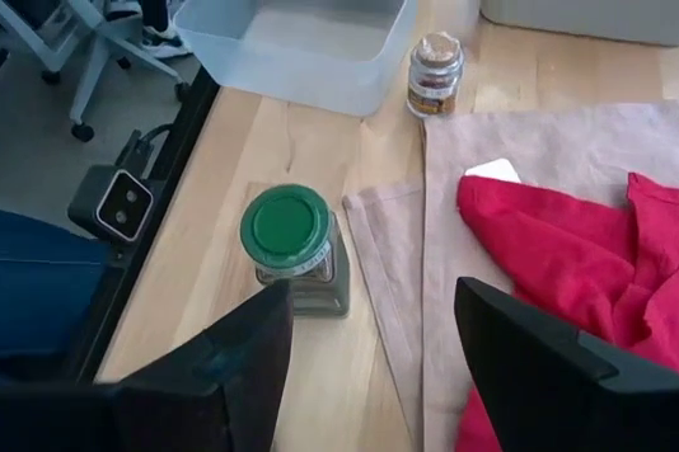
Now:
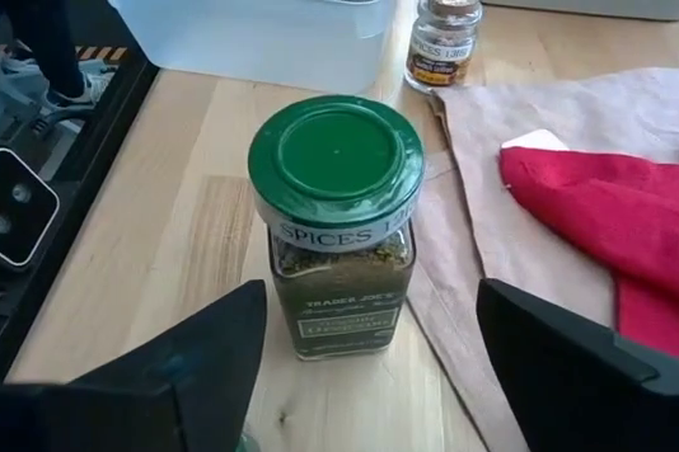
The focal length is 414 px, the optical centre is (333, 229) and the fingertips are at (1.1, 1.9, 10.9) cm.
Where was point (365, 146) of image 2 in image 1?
[300, 222]
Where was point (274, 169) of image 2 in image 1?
[251, 234]
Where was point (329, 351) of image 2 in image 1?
[307, 314]
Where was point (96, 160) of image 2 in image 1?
[174, 165]
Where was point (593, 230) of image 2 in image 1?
[505, 252]
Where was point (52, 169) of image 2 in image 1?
[148, 171]
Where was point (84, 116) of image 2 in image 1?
[167, 128]
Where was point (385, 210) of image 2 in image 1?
[302, 260]
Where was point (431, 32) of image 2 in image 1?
[421, 78]
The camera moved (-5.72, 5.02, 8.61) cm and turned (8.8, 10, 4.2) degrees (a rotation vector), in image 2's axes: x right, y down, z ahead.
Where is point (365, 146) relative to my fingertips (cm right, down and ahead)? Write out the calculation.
Match in image 1: (300, 222)
Lens distortion: small
Corrected for the turn = (300, 222) rotated by (-8.8, -10, -4.2) degrees = (227, 292)
Parallax in y = 292 - 146 = 146 px
Pixels from centre = 292 - 229 = 63 px
Depth = (focal length · move down - pixels from centre · move ahead) / parallax = (414 · 5.02 - 63 · 8.61) / 146 = (2078.28 - 542.43) / 146 = 1535.85 / 146 = 10.5 cm
Right of the camera = (x - centre x) · depth / focal length = (365 - 333) · 10.5 / 414 = 0.8 cm
Down from the camera = (y - centre y) · depth / focal length = (146 - 229) · 10.5 / 414 = -2.1 cm
Offset = (right, down, depth) - fingertips = (0.8, -2.1, 10.5) - (1.1, 1.9, 10.9) = (-0.3, -4.0, -0.4) cm
Between the fingers? no
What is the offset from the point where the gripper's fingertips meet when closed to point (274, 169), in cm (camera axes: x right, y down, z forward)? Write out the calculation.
Match in image 1: (251, 234)
Lens distortion: small
Corrected for the turn = (251, 234) rotated by (-8.8, -10, -4.2) degrees = (173, 310)
Parallax in y = 310 - 169 = 141 px
Pixels from centre = 310 - 229 = 81 px
Depth = (focal length · move down - pixels from centre · move ahead) / parallax = (414 · 5.02 - 81 · 8.61) / 141 = (2078.28 - 697.41) / 141 = 1380.87 / 141 = 9.8 cm
Right of the camera = (x - centre x) · depth / focal length = (274 - 333) · 9.8 / 414 = -1.4 cm
Down from the camera = (y - centre y) · depth / focal length = (169 - 229) · 9.8 / 414 = -1.4 cm
Offset = (right, down, depth) - fingertips = (-1.4, -1.4, 9.8) - (1.1, 1.9, 10.9) = (-2.5, -3.3, -1.1) cm
Between the fingers? no
